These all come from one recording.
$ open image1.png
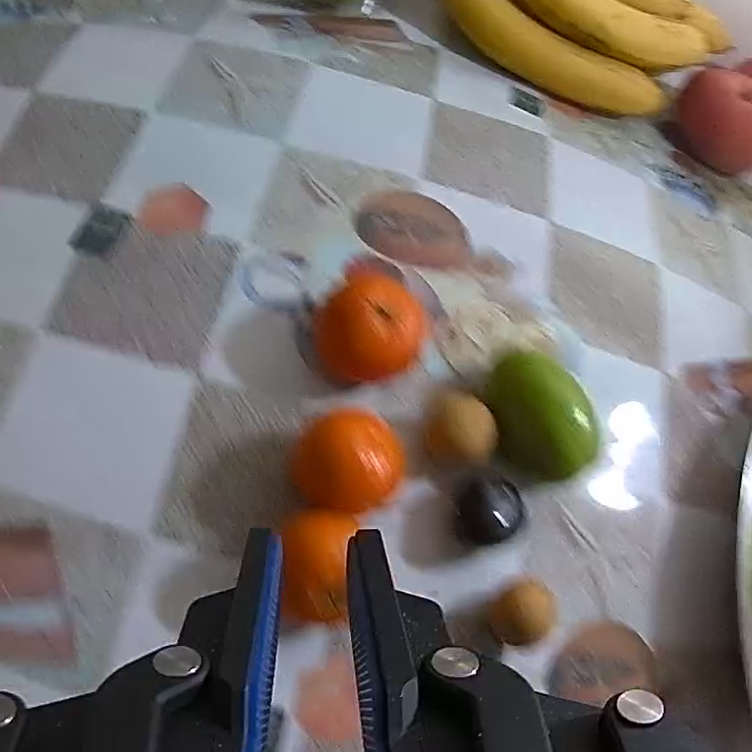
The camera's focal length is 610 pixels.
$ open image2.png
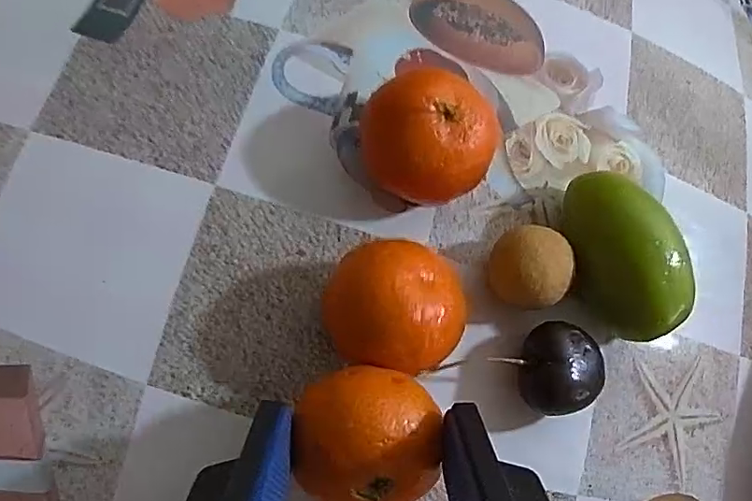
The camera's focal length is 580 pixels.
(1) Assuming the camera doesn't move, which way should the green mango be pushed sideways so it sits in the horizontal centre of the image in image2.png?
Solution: Left
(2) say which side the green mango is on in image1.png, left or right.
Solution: Right
